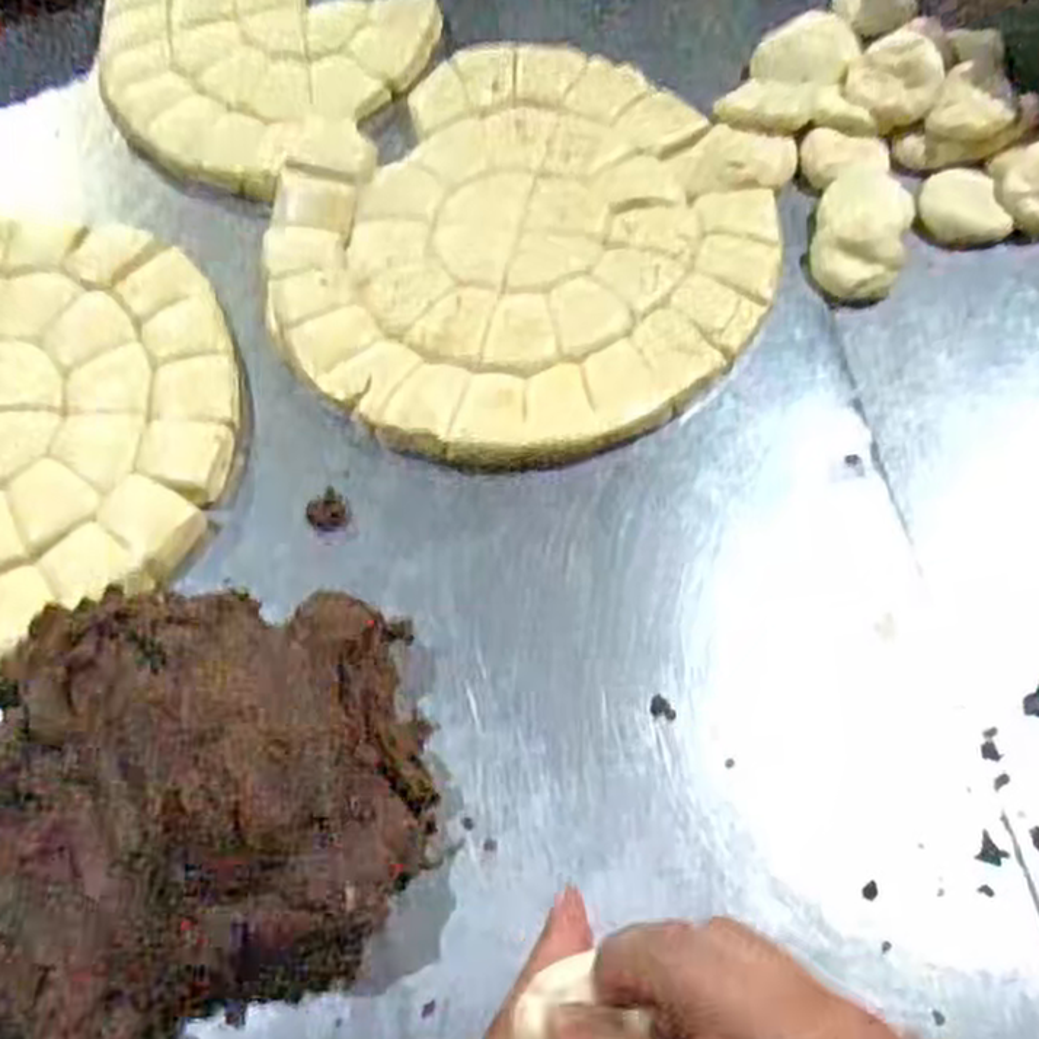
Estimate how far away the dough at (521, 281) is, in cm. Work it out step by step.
Edge pixels: (264, 253), (782, 253)
Real size: about 35.5 cm
Size in the image = 782 - 264 = 518 px
Focal length: about 1110 px
Distance = focal length * real size / size in the image = 1110 * 35.5 / 518 = 76.1 cm
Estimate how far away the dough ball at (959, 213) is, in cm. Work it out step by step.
Edge pixels: (918, 220), (1013, 220)
Real size: about 6.7 cm
Size in the image = 1013 - 918 = 95 px
Distance = focal length * real size / size in the image = 1110 * 6.7 / 95 = 78.3 cm
